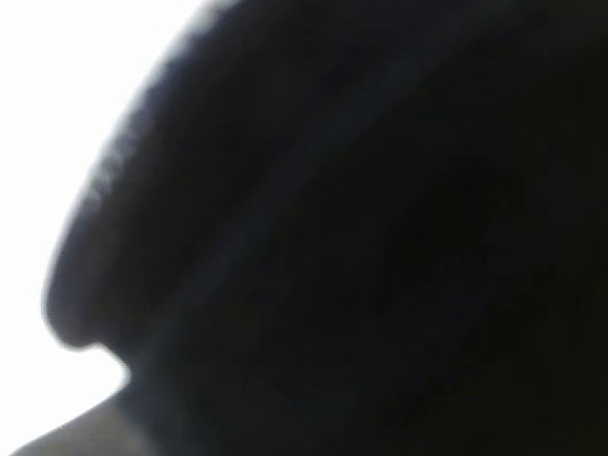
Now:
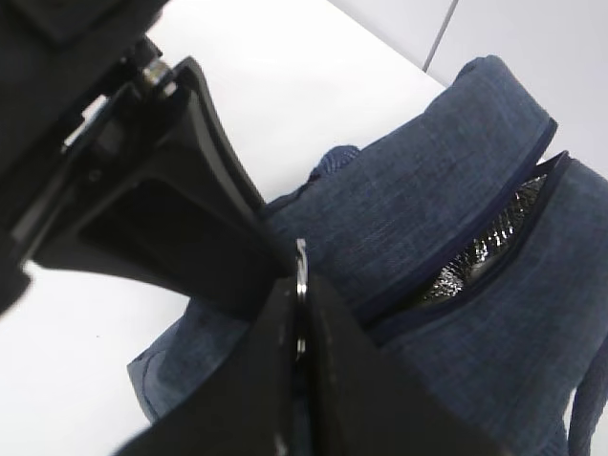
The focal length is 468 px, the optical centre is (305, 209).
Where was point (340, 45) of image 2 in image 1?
out of view
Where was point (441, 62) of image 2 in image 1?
out of view
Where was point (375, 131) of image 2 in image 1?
out of view
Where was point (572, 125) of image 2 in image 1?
out of view
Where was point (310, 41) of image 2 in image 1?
out of view
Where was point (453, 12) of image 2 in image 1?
out of view
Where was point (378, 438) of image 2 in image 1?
on the gripper
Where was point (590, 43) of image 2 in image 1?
out of view
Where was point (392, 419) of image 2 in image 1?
on the gripper
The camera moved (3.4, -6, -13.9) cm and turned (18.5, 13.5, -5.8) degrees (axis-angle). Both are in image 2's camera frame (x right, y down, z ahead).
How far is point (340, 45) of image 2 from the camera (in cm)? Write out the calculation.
In image 1: out of view, so can't triangulate
Depth ≈ 55.0 cm
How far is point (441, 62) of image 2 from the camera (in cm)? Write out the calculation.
In image 1: out of view, so can't triangulate
Depth ≈ 54.6 cm
